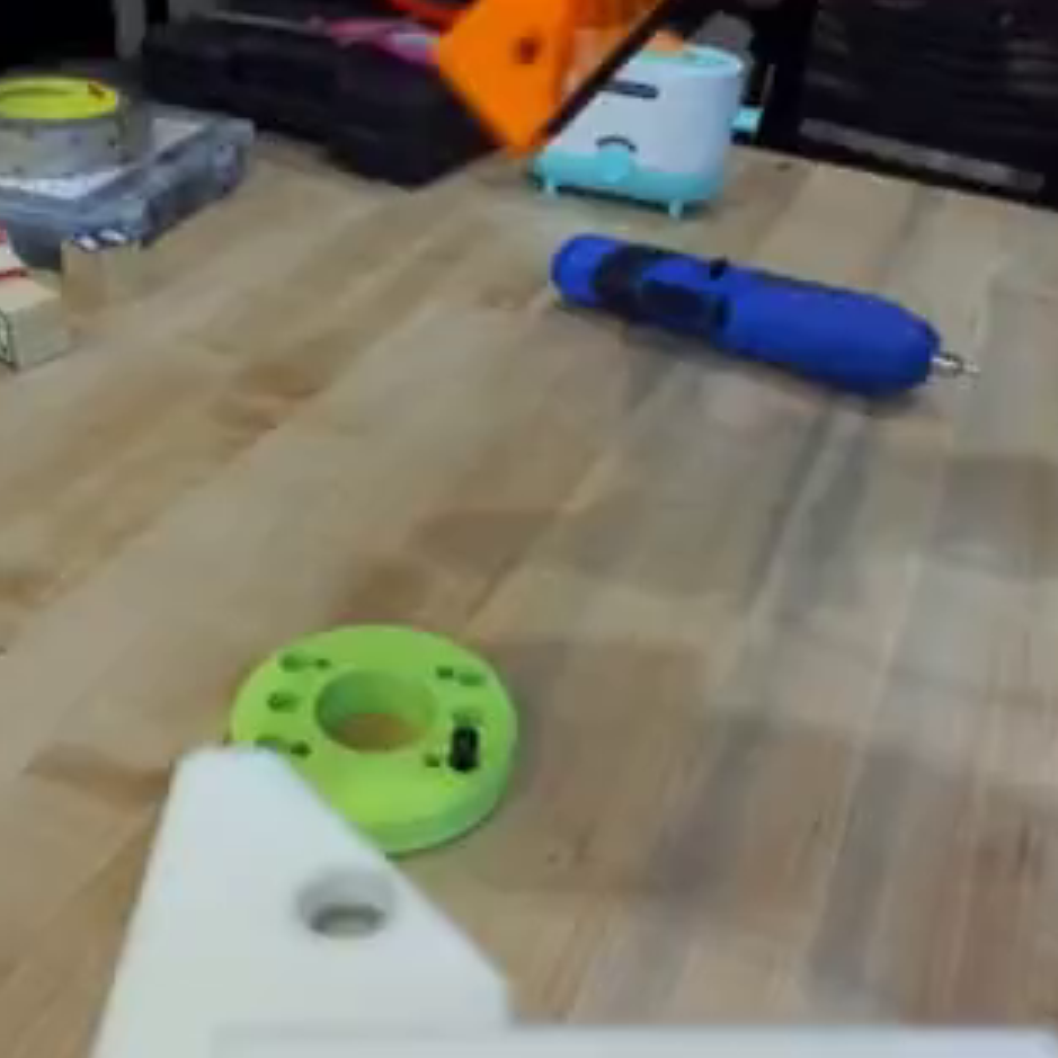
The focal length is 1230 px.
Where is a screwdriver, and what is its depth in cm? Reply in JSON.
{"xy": [741, 312], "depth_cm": 62.0}
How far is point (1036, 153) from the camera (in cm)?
155.9
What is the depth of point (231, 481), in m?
0.513
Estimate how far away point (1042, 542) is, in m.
0.525
